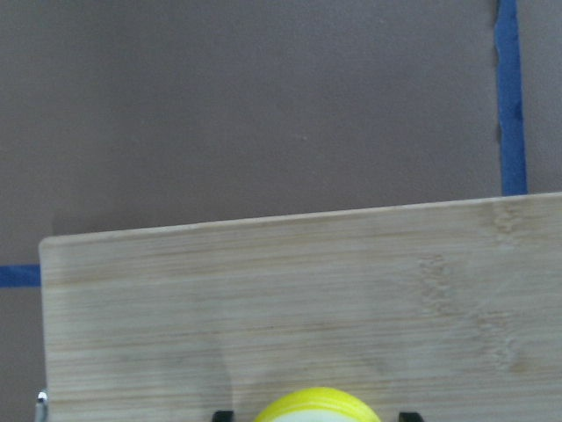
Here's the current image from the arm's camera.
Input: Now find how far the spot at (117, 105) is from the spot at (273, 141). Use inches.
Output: The spot at (117, 105) lies at a distance from the spot at (273, 141) of about 3 inches.
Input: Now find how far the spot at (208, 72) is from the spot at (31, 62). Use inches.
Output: The spot at (208, 72) lies at a distance from the spot at (31, 62) of about 3 inches.
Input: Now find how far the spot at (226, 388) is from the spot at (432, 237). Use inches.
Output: The spot at (226, 388) lies at a distance from the spot at (432, 237) of about 4 inches.
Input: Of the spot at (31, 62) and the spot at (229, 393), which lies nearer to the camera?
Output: Of the two, the spot at (31, 62) and the spot at (229, 393), the one nearest the camera is the spot at (229, 393).
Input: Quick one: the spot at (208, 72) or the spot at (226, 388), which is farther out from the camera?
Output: Looking at the spot at (226, 388) and the spot at (208, 72), the one further back is the spot at (208, 72).
